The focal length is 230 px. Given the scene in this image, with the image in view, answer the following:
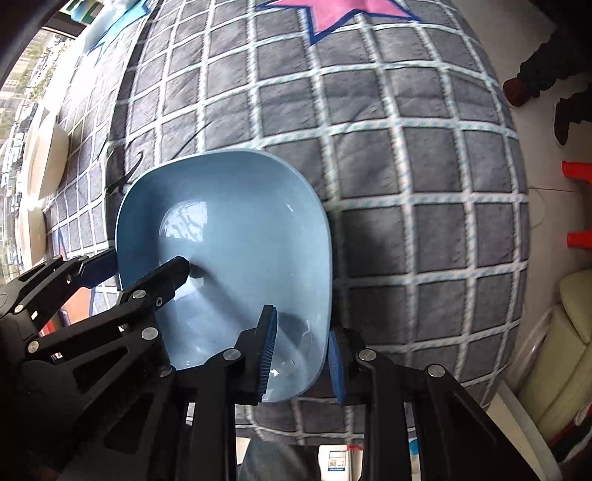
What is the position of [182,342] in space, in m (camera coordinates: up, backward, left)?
(-0.066, -0.145, 0.085)

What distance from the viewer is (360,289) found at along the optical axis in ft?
0.443

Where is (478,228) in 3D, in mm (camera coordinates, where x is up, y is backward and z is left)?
(15, -113, -117)

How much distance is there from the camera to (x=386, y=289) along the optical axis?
0.132 m

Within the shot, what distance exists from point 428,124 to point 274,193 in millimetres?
104

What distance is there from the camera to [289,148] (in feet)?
0.418

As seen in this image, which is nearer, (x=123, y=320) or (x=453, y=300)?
(x=123, y=320)

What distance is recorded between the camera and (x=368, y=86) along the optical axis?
0.361 feet

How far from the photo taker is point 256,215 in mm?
128

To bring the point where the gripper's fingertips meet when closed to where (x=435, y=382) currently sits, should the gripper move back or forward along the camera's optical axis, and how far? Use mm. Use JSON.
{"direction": "back", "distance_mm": 72}

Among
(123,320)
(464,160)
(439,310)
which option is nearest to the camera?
(123,320)

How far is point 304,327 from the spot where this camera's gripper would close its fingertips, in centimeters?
0.8

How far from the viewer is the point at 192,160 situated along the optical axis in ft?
0.369

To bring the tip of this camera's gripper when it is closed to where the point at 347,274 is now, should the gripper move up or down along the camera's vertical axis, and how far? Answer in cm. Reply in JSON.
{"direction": "up", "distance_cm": 2.3}

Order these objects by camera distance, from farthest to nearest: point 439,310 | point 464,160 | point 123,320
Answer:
point 439,310, point 464,160, point 123,320

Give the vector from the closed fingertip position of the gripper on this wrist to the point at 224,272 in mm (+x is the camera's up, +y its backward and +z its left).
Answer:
(24, -7, 47)

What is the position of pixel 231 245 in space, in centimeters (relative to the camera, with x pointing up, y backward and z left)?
(0.4, -13.3, 3.9)

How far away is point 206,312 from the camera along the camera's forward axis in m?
0.143

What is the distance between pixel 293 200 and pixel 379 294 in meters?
0.076

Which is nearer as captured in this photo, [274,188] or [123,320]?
[123,320]

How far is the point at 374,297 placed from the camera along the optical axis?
0.134 m

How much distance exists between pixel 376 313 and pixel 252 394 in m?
0.098

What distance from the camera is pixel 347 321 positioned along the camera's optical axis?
14.0 centimetres

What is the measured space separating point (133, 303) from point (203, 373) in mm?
50

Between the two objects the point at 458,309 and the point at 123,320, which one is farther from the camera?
the point at 458,309

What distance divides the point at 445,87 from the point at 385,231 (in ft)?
0.368

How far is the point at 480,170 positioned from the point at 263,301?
0.540ft
